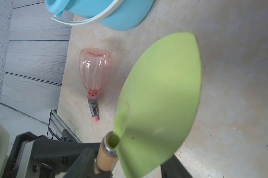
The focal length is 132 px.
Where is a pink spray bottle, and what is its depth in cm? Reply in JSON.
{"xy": [95, 70], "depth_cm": 32.8}
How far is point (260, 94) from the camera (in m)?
0.16
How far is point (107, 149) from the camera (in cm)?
11.6
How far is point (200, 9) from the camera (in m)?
0.22
